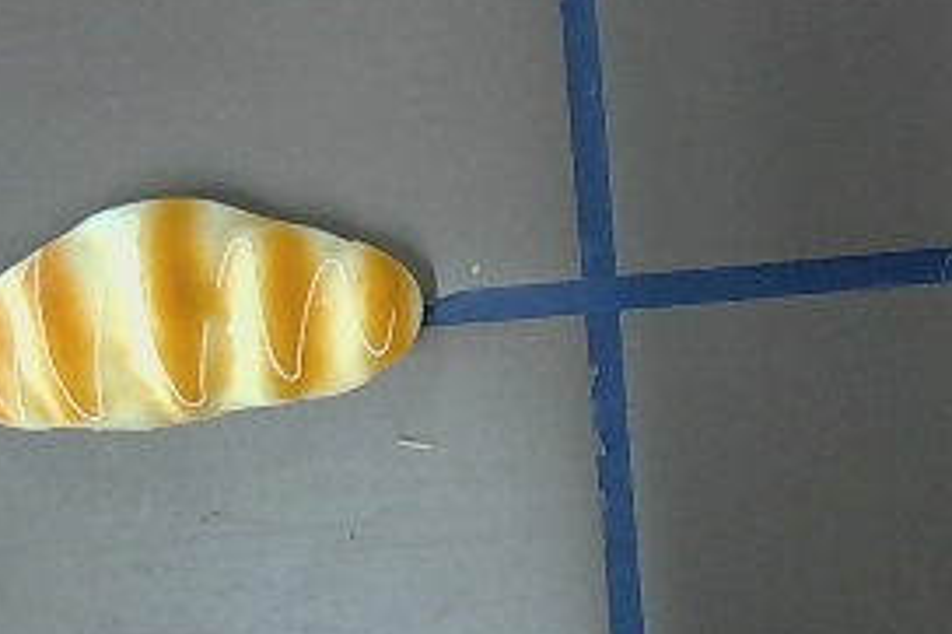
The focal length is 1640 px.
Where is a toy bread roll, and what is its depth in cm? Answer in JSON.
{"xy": [169, 313], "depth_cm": 44.3}
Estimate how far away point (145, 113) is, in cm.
46.6
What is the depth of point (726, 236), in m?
0.467
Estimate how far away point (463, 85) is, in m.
0.462
